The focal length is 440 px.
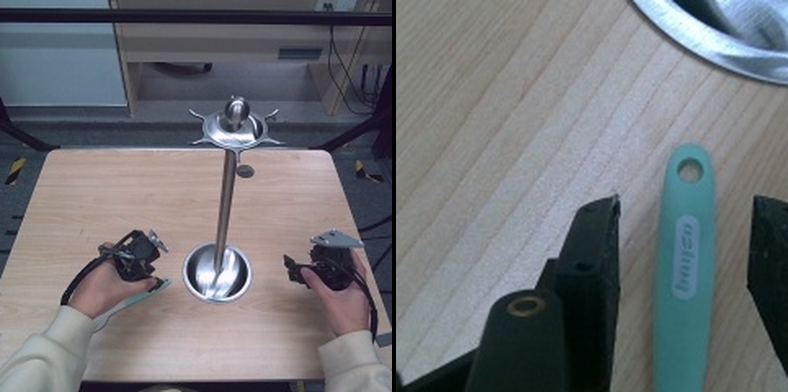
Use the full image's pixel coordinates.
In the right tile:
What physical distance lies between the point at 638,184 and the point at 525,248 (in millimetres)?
41

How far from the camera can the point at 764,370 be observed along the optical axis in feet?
0.423

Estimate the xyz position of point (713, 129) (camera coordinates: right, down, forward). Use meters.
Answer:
(0.039, -0.021, 0.139)

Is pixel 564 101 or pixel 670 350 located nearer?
pixel 670 350

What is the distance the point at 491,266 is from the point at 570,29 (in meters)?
0.081

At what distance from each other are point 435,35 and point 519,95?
3.4 cm

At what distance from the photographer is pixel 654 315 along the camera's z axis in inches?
5.03

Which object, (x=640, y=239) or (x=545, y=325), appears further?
(x=640, y=239)

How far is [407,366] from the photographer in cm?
14.1

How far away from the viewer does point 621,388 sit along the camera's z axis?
5.25 inches

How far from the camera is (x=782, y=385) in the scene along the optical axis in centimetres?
12.8

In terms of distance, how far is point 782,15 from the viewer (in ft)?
0.453

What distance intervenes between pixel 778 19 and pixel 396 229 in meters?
0.139

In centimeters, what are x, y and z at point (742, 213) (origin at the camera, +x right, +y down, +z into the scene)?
(4.8, 0.6, 13.6)

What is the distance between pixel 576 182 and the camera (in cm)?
14.2

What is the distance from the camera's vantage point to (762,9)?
139mm
